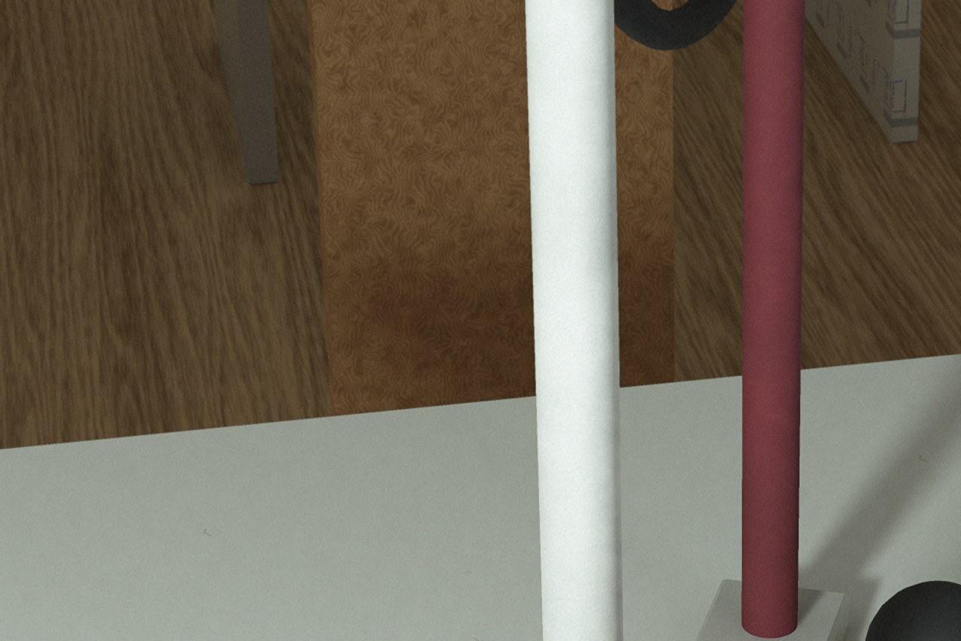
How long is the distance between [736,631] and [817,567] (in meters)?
0.084

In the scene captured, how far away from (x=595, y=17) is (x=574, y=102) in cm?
2.5

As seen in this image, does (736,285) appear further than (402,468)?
Yes

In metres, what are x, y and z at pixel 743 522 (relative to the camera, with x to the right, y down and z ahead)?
(0.103, 0.079, 1.294)

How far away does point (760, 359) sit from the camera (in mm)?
1254

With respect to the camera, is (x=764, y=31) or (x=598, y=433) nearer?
(x=598, y=433)

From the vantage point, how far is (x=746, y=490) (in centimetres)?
128.5

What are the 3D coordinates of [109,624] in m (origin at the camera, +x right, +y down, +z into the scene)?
(-0.153, 0.125, 1.362)

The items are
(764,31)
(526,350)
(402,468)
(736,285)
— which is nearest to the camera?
(764,31)

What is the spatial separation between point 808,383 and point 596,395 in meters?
0.589

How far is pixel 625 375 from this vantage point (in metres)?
2.660

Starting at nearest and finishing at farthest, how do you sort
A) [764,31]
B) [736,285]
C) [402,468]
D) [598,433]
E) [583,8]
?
[583,8], [598,433], [764,31], [402,468], [736,285]

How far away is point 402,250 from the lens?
2.582 metres

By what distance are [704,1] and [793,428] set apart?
24.7 centimetres

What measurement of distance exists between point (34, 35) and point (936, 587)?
3203mm

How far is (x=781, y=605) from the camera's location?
4.272 feet

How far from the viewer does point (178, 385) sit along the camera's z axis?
342.0 centimetres

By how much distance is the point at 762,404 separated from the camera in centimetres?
126.3

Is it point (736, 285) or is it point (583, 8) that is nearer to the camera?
point (583, 8)

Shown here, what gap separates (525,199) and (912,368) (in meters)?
1.053

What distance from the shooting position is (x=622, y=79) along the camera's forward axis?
2.547 metres

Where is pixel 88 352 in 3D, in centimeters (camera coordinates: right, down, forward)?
(-41.4, 3.4, 349.5)

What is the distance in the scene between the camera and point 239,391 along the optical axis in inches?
133.99
